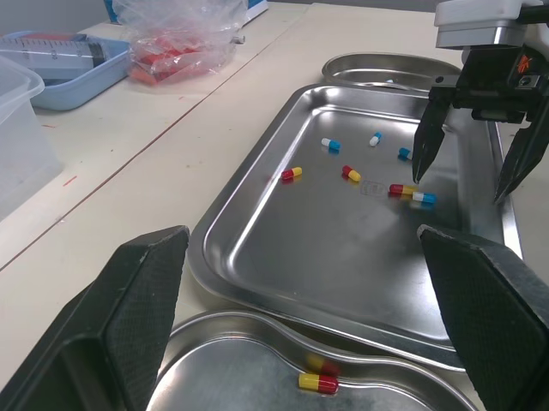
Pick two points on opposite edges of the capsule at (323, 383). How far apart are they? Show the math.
Real size ~ 2.0 cm
Edges: (299, 380), (338, 386)
Size in pixels = sqrt((338 - 299)**2 + (386 - 380)**2) = 39 px
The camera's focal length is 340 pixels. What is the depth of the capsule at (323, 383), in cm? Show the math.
Depth = focal length * real size / size in pixels = 340 * 2.0 / 39 = 17.4 cm
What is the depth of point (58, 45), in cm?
42.6
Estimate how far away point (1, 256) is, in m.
0.249
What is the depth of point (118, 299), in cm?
6.1
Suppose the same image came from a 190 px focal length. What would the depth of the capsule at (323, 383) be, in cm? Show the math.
Depth = focal length * real size / size in pixels = 190 * 2.0 / 39 = 9.7 cm
